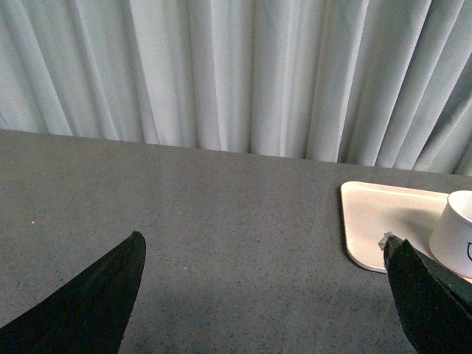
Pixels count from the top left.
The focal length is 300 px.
Question: left or right of the gripper, the mug?
Answer: right

Question: How much more must the gripper move forward for its fingers to be level with the mug?
Answer: 8.7 inches

